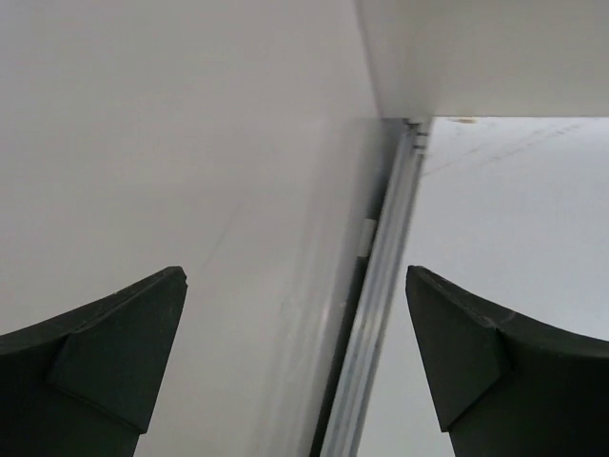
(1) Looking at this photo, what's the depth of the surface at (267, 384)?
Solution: Its depth is about 43.1 cm.
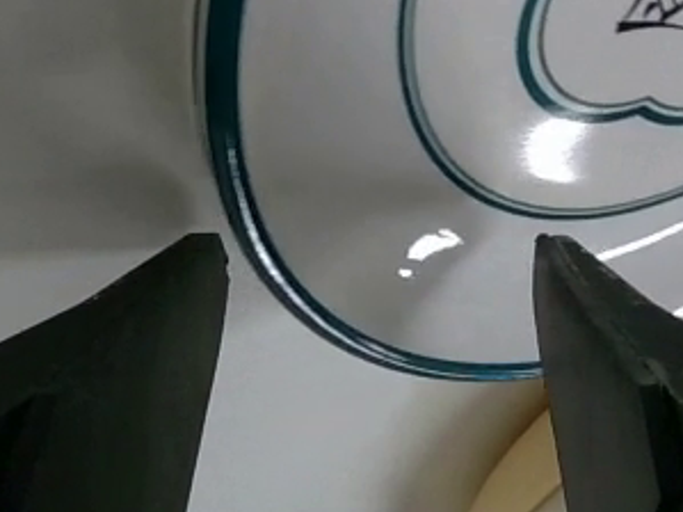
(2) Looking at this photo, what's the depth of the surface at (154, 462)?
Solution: Its depth is about 11.4 cm.
